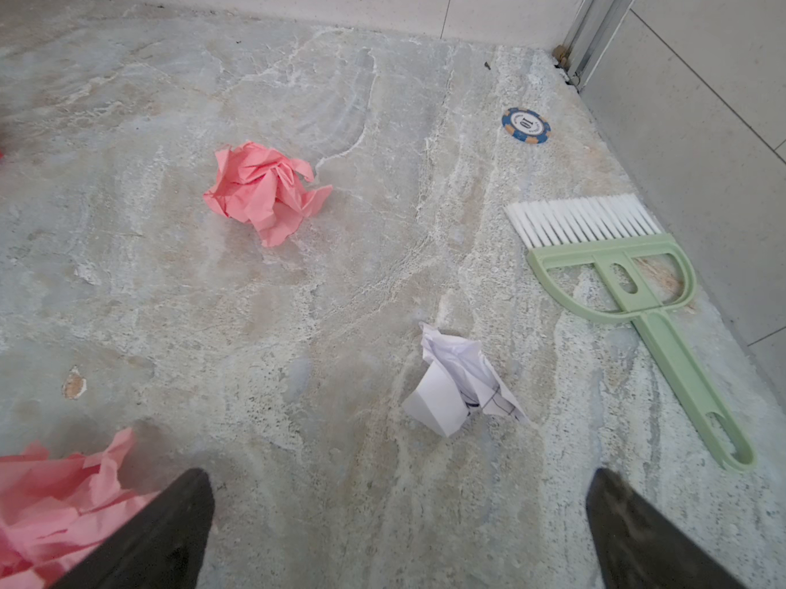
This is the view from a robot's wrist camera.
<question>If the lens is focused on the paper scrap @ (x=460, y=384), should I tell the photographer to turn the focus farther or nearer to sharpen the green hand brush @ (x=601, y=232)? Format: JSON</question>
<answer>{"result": "farther"}</answer>
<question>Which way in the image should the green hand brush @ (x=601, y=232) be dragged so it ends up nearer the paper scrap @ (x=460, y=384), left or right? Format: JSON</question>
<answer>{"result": "left"}</answer>
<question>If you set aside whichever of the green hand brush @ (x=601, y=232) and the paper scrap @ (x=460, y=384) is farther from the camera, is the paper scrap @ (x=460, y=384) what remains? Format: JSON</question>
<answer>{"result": "yes"}</answer>
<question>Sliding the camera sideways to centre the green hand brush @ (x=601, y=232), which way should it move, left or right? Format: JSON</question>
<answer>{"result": "right"}</answer>
